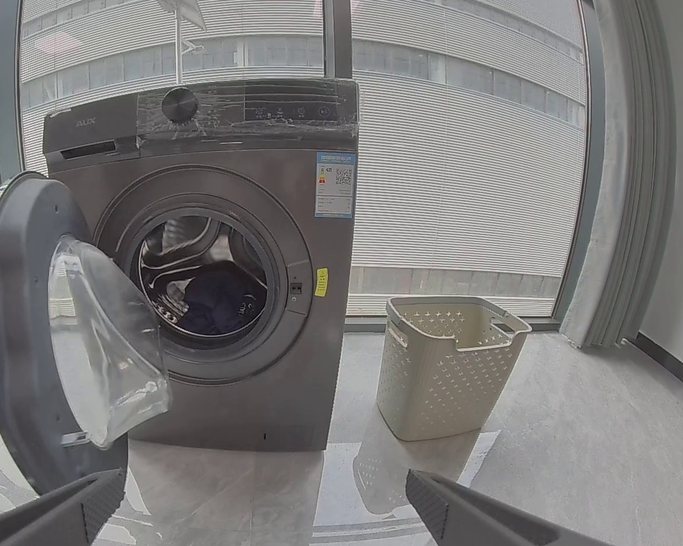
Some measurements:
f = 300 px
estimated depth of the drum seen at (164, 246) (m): 0.540
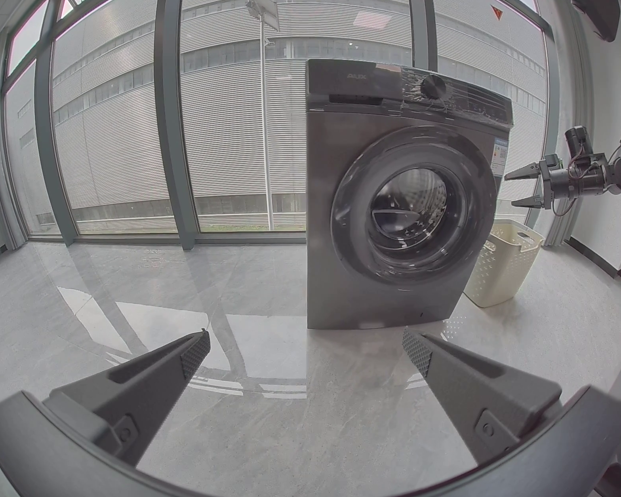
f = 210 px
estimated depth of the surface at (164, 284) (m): 0.934
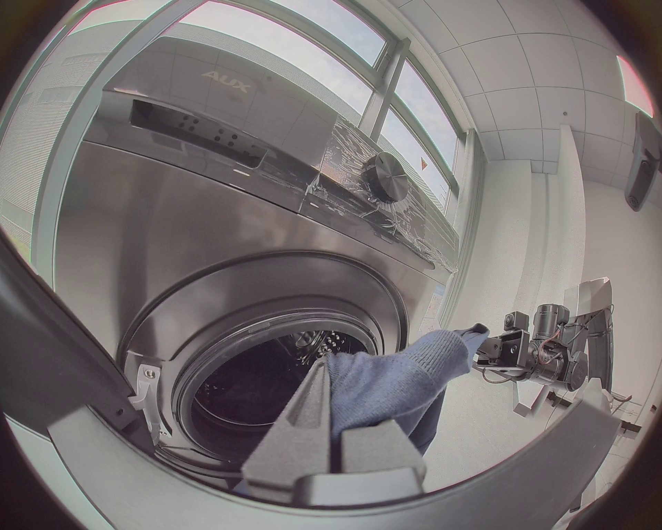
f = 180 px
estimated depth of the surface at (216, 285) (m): 0.134
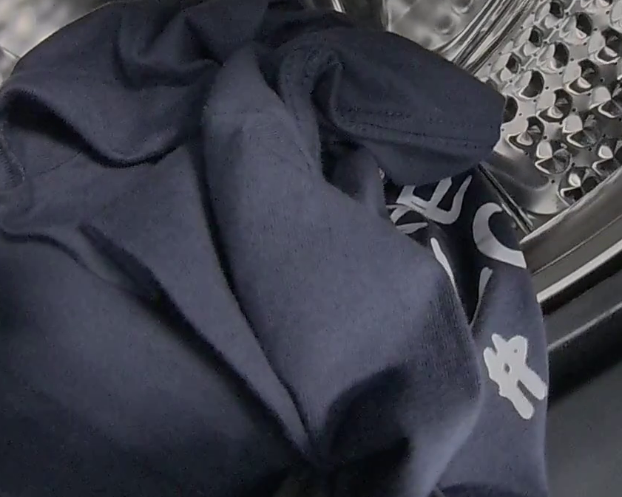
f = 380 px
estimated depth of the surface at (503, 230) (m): 0.101
